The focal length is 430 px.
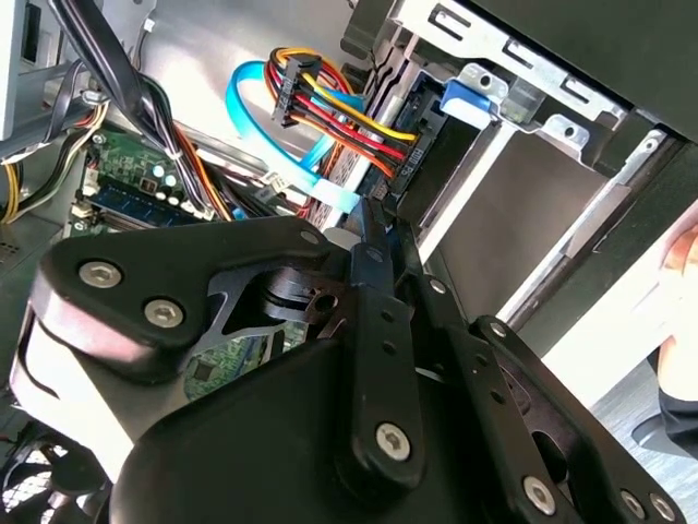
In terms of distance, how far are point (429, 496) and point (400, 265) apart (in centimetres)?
7.3

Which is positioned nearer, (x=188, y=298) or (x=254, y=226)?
(x=188, y=298)

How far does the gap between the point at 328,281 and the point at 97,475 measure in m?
0.319

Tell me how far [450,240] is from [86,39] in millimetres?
231

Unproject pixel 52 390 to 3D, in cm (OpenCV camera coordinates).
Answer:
(-5.1, 2.3, 7.4)

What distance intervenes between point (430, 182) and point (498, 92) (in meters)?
0.039

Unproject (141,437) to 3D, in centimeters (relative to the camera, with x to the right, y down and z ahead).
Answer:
(-2.9, 2.5, 6.0)

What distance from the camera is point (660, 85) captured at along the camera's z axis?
5.05 inches

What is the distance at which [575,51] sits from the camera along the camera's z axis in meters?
0.123

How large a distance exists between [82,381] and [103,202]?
0.843 ft

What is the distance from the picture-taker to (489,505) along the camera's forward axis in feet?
0.217

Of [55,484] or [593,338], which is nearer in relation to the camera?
[55,484]

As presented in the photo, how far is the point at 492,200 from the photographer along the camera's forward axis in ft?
0.868

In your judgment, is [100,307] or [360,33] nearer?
[100,307]

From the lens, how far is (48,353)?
71 millimetres

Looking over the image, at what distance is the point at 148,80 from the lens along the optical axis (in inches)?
8.76

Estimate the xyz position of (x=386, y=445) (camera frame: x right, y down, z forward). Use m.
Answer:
(0.006, 0.027, 0.063)

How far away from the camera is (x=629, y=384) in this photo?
1.640m

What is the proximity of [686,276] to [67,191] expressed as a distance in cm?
48.3

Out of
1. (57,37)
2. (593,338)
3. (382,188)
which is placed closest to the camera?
(382,188)

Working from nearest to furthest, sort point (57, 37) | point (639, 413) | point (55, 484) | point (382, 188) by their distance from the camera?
1. point (382, 188)
2. point (57, 37)
3. point (55, 484)
4. point (639, 413)

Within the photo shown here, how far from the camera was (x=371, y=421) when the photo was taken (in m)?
0.065

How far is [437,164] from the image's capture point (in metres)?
0.161
